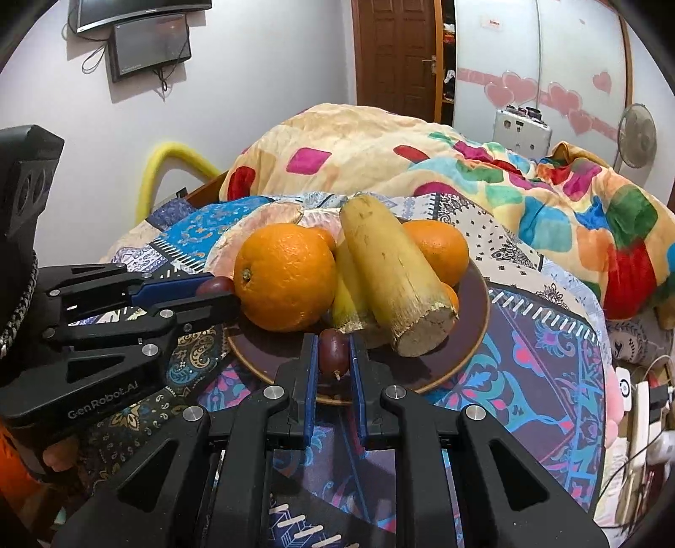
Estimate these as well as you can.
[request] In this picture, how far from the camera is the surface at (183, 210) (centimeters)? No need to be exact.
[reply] 55 cm.
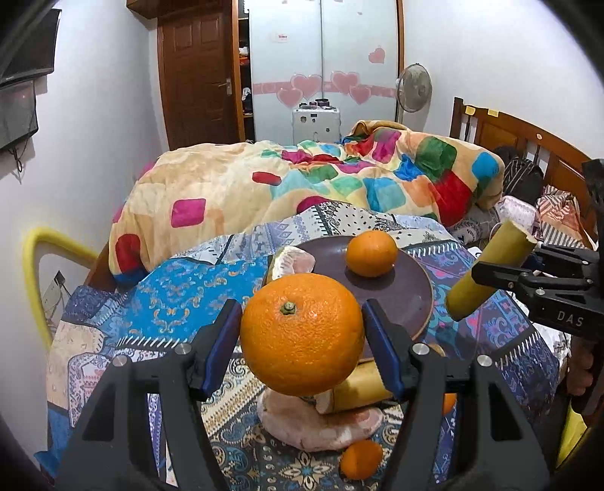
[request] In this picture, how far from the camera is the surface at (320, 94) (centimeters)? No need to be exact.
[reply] 172 cm.
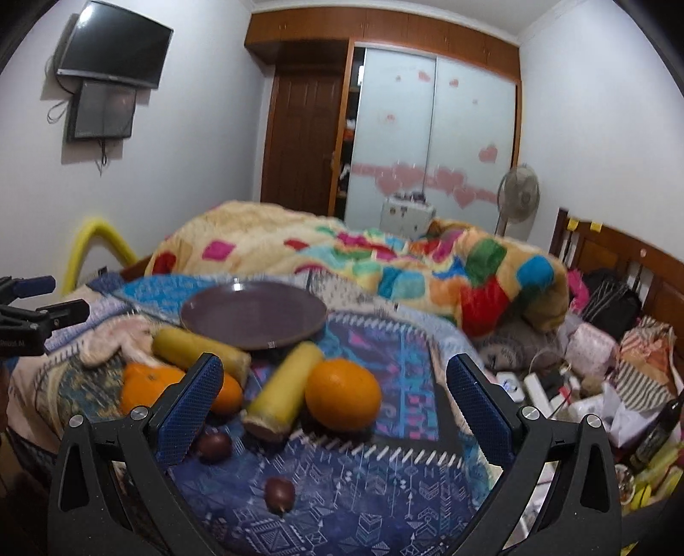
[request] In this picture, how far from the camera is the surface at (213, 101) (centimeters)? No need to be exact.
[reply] 158 cm.
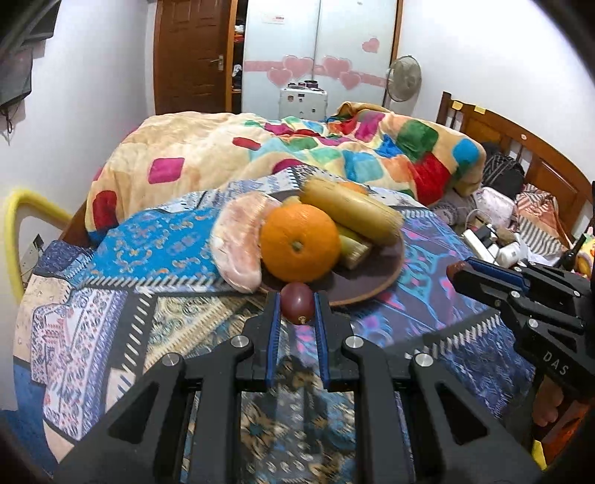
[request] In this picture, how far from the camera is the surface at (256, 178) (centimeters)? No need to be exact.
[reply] 45 cm.
